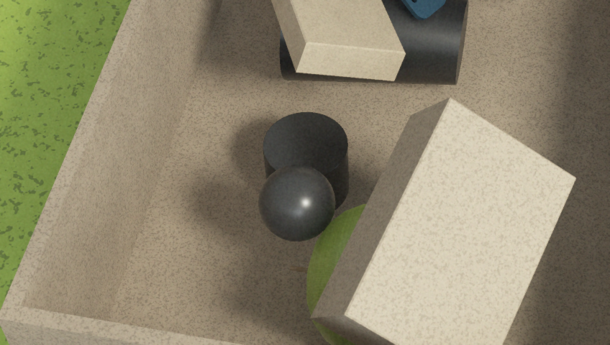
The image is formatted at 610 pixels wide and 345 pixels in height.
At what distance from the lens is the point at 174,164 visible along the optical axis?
74.5 centimetres

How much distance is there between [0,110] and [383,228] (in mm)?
328

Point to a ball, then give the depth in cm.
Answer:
[296, 203], 61.7 cm

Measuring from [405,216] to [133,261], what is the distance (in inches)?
8.28

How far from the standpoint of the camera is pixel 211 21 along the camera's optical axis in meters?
0.807

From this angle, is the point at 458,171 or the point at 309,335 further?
the point at 309,335

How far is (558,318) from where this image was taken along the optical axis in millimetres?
670

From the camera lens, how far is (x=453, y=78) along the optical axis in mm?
735

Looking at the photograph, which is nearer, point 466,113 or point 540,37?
point 466,113

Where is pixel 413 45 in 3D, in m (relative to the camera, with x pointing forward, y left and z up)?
(0.723, -0.064, 0.074)

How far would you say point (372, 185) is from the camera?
28.71 inches

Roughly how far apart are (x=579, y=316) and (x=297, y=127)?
189mm

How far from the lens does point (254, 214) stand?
2.363ft

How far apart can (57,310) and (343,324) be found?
5.68 inches

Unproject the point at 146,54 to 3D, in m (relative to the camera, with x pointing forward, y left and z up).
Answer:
(0.679, 0.087, 0.065)

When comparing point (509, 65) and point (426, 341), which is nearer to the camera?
point (426, 341)

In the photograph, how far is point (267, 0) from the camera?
2.711 ft

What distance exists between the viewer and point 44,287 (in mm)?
578
